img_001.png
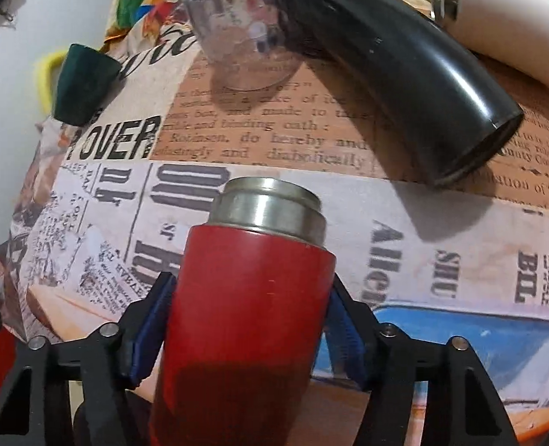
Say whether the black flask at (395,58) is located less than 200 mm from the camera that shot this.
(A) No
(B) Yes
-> (B)
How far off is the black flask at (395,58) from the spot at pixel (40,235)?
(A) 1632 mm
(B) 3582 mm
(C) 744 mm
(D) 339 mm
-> (D)
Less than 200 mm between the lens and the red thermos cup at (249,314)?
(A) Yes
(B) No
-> (A)
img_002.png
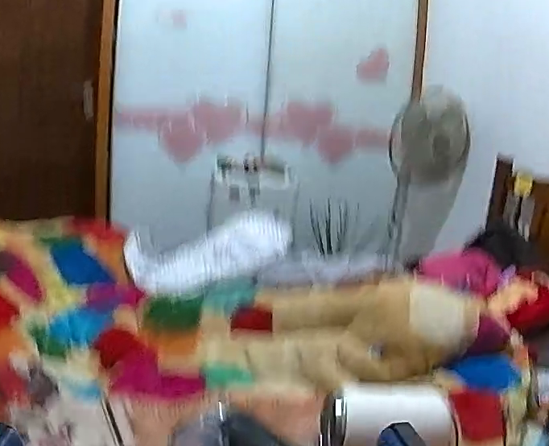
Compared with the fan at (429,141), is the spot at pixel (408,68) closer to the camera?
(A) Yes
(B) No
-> (B)
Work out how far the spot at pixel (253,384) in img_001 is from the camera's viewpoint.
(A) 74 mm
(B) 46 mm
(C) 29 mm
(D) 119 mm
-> (A)
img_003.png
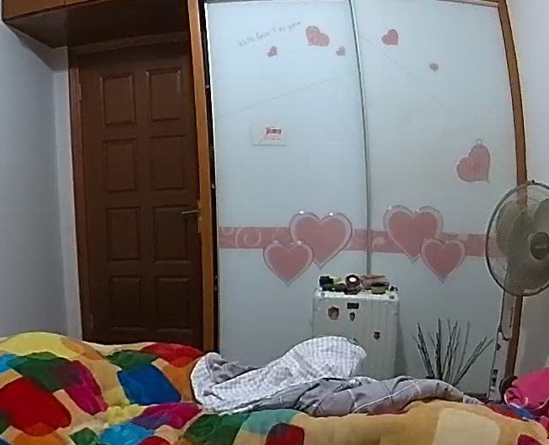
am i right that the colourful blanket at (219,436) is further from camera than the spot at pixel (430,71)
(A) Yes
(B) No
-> (B)
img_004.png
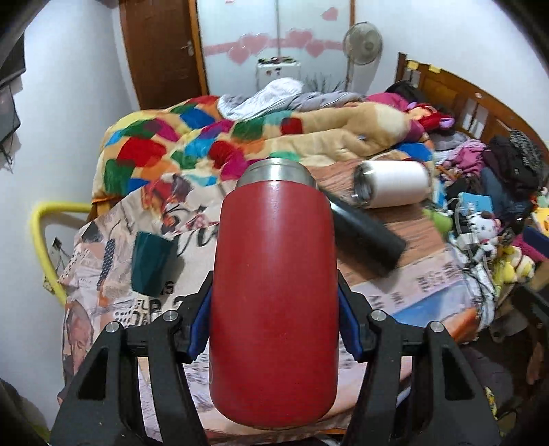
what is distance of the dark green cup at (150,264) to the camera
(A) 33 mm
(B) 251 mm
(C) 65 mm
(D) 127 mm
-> (B)
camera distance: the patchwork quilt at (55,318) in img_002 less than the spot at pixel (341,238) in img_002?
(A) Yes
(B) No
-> (A)
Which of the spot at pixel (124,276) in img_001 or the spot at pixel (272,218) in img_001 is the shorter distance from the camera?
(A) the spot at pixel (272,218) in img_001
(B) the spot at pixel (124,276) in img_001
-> (A)
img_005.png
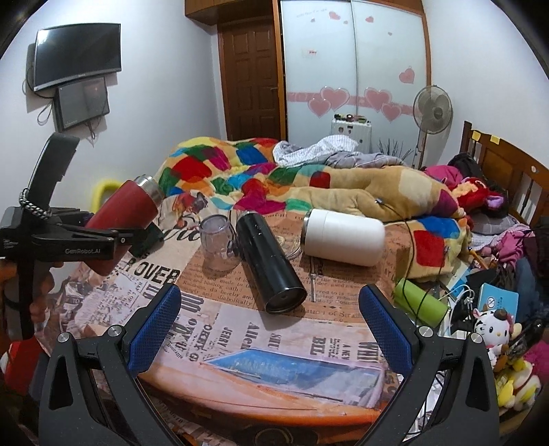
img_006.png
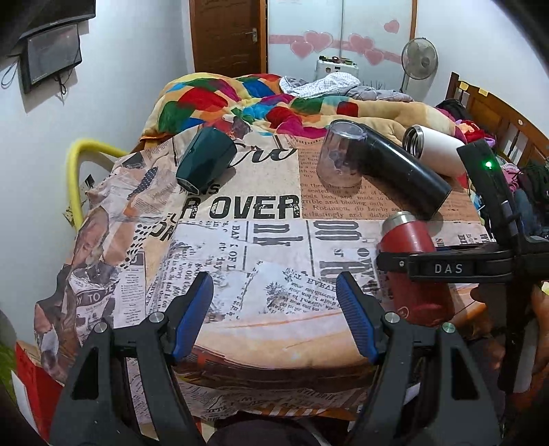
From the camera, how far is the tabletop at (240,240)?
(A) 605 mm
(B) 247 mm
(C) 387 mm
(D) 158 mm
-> (B)
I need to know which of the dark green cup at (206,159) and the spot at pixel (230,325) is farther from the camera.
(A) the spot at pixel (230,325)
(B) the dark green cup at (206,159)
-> (B)
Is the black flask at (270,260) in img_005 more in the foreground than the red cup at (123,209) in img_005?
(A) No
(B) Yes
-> (A)
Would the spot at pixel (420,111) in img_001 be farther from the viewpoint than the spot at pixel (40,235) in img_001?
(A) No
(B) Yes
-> (A)
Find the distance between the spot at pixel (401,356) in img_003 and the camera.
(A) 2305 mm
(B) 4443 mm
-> (A)
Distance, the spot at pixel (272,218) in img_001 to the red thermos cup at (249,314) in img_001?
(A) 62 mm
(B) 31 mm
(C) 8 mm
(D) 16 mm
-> (B)
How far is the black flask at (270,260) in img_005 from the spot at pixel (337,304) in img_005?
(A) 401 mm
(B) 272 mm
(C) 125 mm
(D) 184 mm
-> (C)
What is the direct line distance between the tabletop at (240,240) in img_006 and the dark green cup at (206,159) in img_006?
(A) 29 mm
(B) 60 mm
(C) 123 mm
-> (C)
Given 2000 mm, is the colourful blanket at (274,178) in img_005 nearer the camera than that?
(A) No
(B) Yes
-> (B)
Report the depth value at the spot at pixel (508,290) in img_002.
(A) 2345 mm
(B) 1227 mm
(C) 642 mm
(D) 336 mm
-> (B)
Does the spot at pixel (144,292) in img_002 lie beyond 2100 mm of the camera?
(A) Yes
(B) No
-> (B)
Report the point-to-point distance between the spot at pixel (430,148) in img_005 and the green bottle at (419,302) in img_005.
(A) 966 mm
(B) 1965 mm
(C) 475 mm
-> (B)
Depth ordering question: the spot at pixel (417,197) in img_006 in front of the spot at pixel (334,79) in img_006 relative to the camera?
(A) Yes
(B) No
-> (A)
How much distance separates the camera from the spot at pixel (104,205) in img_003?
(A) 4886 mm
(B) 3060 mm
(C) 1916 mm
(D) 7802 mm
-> (B)
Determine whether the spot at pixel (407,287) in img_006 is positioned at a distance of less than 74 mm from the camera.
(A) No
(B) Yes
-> (A)
